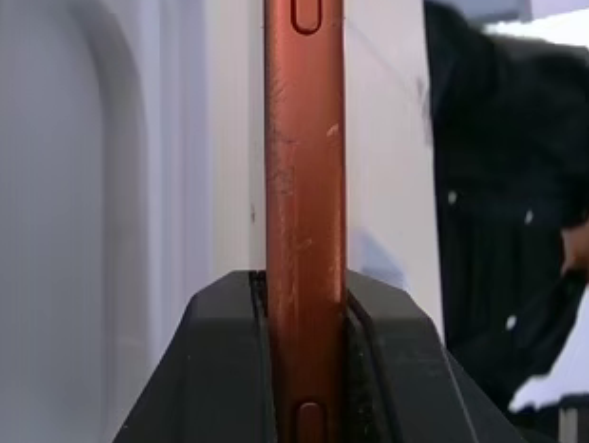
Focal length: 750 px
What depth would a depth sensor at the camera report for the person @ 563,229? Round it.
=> Approx. 1.01 m
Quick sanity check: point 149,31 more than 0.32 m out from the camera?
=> No
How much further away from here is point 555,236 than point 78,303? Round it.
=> Approx. 0.84 m
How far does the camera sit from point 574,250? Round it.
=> Approx. 1.02 m
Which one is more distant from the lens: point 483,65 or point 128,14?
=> Point 483,65
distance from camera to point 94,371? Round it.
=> Approx. 0.17 m
